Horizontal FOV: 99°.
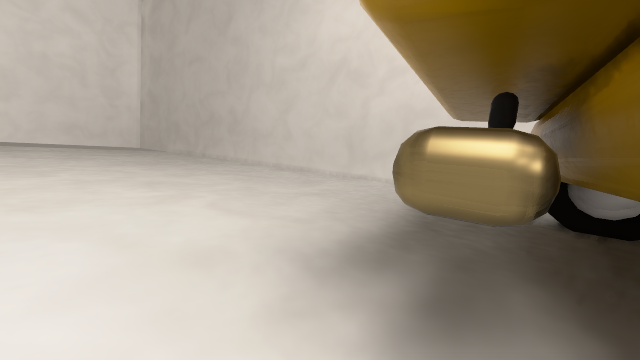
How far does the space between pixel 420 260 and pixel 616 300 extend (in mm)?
412

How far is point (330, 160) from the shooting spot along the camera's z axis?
3.010 m

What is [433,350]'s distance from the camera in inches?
15.90

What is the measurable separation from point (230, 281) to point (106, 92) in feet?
17.779

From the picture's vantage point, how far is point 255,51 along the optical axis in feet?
11.438

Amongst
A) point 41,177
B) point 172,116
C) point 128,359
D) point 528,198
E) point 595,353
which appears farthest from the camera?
point 172,116

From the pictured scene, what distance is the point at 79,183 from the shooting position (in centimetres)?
138.1

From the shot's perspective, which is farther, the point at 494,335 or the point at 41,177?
the point at 41,177

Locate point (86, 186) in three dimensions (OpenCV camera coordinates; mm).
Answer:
(-1119, 31, 1325)

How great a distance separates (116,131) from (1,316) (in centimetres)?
536.0

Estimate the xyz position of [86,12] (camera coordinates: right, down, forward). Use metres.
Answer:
(-3.524, -2.528, 4.174)

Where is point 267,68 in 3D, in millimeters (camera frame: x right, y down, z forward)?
(-645, -1371, 3400)

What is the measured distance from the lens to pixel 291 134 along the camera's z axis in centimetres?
326.4

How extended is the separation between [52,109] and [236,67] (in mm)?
2815

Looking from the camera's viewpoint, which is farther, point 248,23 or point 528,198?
point 248,23

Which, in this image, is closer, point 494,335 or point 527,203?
point 527,203

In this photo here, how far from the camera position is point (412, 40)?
1.599 ft

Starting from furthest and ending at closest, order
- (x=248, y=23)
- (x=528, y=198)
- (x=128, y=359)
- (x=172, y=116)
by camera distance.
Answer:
1. (x=172, y=116)
2. (x=248, y=23)
3. (x=128, y=359)
4. (x=528, y=198)

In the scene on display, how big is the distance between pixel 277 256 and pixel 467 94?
73.7 cm

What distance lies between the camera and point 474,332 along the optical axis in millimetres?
455

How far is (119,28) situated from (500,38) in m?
5.907

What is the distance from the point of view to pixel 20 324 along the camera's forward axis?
0.384m

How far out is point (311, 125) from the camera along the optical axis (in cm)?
311.3
